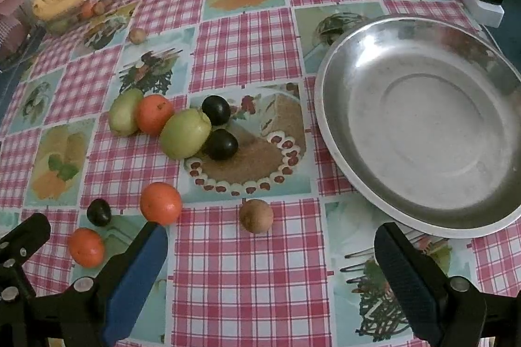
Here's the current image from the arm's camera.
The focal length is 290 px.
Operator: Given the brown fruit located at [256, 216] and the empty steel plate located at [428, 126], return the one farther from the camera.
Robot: The empty steel plate.
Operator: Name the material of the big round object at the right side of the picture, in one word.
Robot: Metal
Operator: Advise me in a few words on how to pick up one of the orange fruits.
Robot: Grip gently around its sides.
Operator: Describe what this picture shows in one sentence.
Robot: A black two-fingered gripper reaches over a table with a checked, fruit-patterned tablecloth, where several small round fruits in green, orange, black and brown lie near a shiny metal dish.
